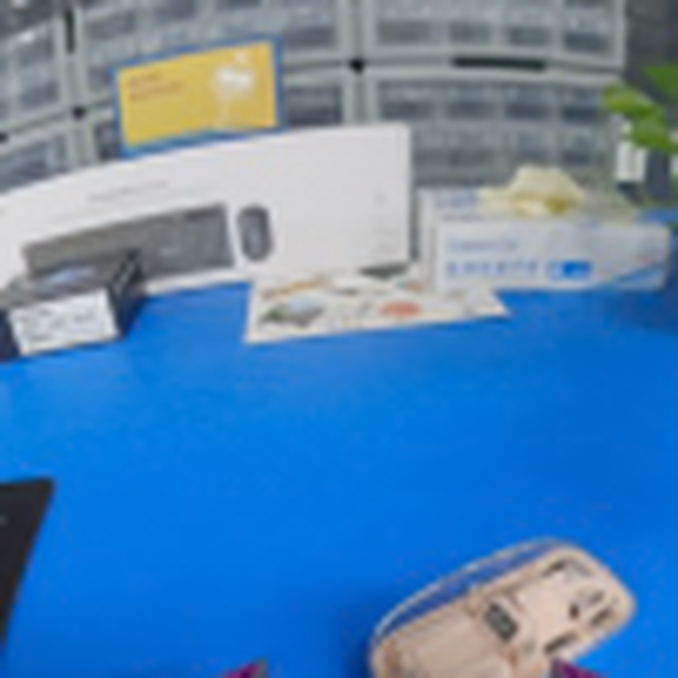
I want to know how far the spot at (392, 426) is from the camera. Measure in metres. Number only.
0.345
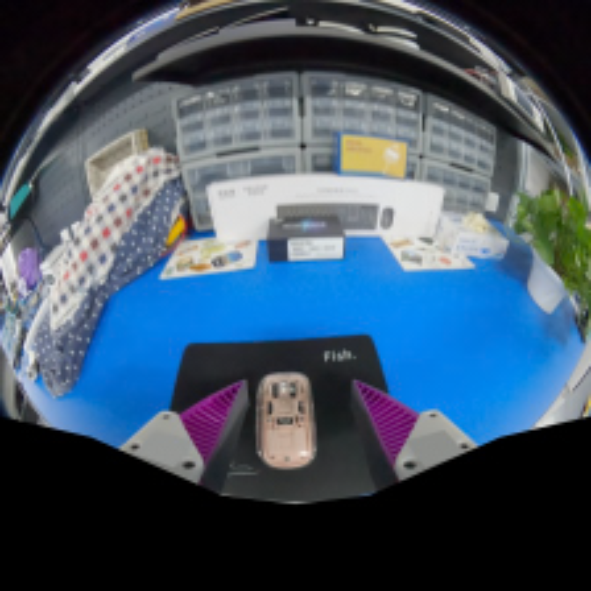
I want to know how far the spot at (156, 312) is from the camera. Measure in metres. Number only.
0.359
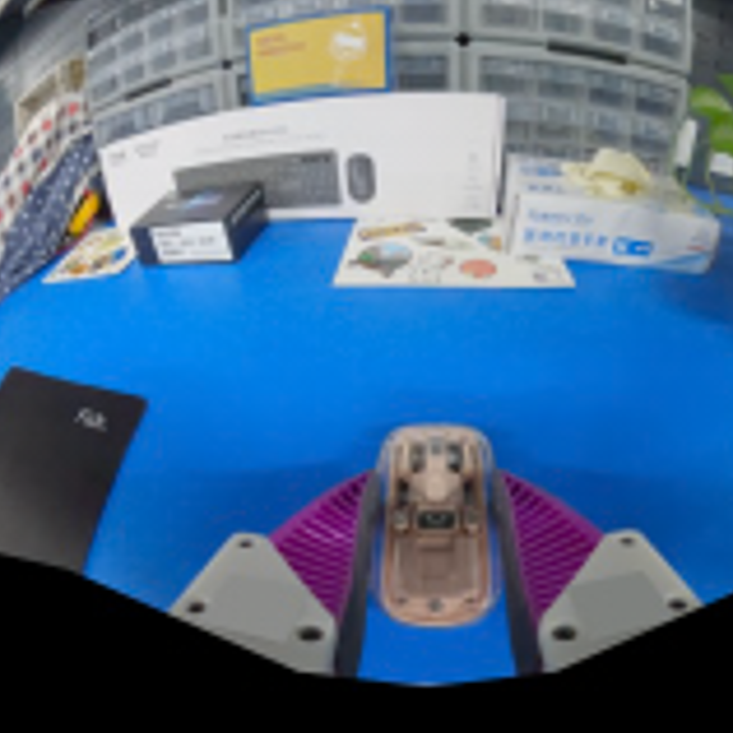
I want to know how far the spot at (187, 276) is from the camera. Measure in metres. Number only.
0.396
